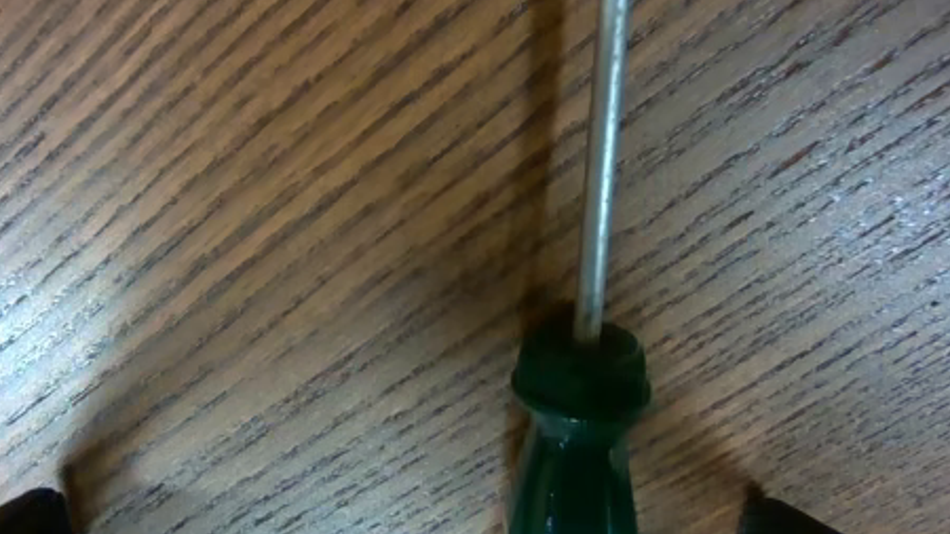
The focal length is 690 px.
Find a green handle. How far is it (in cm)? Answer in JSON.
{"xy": [581, 385], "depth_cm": 7.8}
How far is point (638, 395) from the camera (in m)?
0.079
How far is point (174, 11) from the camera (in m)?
0.075
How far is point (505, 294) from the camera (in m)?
0.085
